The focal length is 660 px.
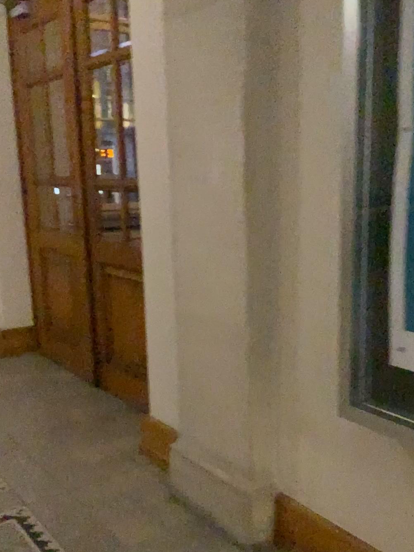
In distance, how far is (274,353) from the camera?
2468mm

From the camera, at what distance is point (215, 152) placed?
99.0 inches

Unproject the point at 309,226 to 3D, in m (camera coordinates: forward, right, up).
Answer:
(2.35, 0.36, 0.18)

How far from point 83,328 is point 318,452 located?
2568mm

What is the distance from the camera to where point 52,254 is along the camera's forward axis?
498 cm

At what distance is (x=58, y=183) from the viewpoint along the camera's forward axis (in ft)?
15.4

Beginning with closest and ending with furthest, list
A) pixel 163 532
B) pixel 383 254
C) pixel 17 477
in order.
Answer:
1. pixel 383 254
2. pixel 163 532
3. pixel 17 477

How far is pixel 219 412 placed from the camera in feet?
8.84

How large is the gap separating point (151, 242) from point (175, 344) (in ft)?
1.69

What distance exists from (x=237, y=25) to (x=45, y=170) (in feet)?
9.31

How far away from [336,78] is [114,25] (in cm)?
234

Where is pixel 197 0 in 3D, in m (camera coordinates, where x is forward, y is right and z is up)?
(2.48, -0.03, 1.01)

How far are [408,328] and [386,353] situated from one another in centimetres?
13

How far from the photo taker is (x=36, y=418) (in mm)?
4025

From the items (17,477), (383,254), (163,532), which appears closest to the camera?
(383,254)

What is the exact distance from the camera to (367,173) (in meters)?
1.89

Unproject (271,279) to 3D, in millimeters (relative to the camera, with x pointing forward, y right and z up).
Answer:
(2403, 236, -12)

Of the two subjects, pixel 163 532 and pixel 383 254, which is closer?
pixel 383 254

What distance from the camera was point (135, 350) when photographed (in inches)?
162

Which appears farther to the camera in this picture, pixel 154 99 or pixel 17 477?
pixel 17 477

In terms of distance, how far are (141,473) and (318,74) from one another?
2.08 meters

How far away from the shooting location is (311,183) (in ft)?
7.58
